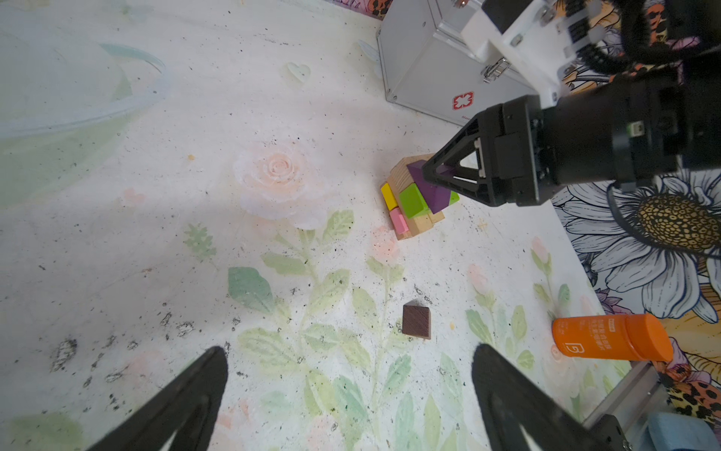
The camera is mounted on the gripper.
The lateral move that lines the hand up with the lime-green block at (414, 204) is 72 millimetres right.
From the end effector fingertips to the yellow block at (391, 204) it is 236 millimetres.
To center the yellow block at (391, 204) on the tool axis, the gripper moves 53 millimetres right and 40 millimetres down.
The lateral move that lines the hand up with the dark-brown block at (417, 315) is 77 millimetres right.
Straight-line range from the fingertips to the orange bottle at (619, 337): 425 millimetres.
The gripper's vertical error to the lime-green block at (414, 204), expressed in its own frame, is 25 millimetres down.
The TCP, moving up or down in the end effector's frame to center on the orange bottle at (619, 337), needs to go 187 millimetres down.
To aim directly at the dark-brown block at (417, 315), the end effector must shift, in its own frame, down.
